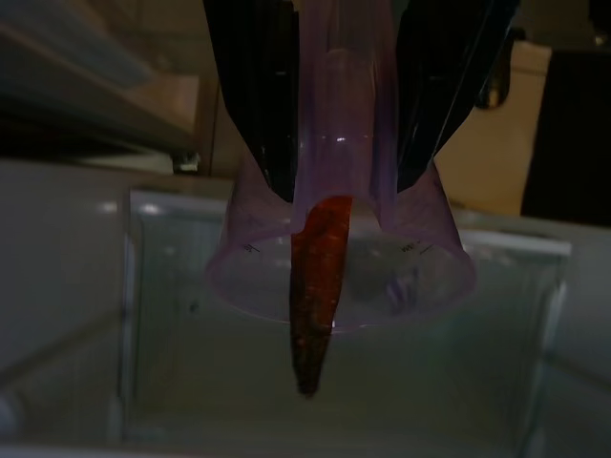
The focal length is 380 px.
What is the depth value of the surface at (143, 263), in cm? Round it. 43 centimeters
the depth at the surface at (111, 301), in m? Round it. 0.38 meters
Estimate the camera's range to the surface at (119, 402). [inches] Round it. 16 inches
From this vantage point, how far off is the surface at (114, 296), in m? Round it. 0.38 meters
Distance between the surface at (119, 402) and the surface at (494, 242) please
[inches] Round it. 17 inches
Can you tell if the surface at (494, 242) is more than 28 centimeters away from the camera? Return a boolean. true
